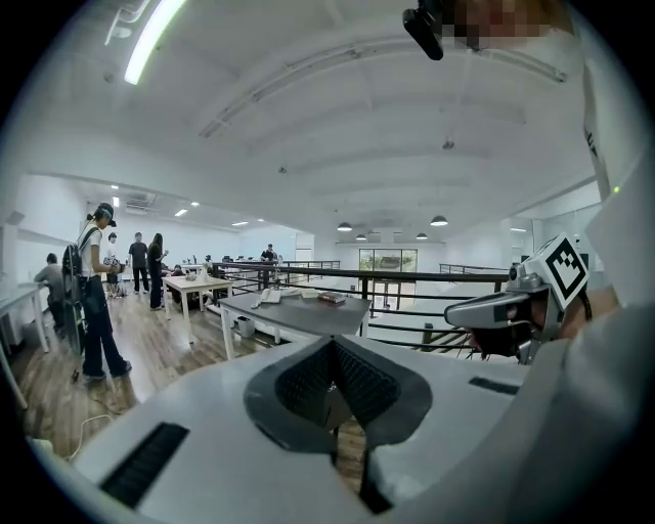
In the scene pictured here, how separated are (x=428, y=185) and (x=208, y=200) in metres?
5.650

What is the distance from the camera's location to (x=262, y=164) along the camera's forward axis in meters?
3.424

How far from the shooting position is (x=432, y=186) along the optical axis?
3.915m

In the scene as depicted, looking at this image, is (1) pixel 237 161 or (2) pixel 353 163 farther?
(2) pixel 353 163

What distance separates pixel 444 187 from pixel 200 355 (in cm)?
653.4

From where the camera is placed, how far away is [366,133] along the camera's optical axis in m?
2.534

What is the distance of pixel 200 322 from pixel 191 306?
3.121 ft

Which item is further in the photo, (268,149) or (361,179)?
(361,179)

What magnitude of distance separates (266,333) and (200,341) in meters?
0.948

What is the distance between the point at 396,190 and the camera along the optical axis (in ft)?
14.752

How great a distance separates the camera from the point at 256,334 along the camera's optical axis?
2.035m

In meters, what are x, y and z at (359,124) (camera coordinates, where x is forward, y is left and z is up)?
(2.313, -0.580, 2.542)

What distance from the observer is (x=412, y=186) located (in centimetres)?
412.8

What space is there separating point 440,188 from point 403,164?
1.692m

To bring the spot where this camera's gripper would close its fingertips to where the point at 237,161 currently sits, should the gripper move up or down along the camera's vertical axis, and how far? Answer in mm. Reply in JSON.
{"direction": "up", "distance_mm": 2261}

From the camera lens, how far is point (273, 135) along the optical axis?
8.413 ft

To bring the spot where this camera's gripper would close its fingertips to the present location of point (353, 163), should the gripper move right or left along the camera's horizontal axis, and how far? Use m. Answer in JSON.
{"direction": "right", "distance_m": 0.621}

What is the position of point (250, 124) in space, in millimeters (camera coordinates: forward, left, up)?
(2156, 1476, 2554)

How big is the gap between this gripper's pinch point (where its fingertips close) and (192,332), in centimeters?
284.6

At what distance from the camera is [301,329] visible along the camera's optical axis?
0.834m

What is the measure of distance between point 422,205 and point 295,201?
15.238 ft

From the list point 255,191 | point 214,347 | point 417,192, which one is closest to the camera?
point 214,347

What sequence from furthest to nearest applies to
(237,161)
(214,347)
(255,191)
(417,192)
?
(417,192)
(255,191)
(237,161)
(214,347)

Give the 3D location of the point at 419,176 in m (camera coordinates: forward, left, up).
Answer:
(3.621, -2.503, 2.313)

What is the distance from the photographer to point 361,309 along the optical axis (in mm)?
1182

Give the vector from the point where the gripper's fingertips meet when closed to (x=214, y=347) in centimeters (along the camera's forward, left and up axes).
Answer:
(142.2, 145.2, -105.8)
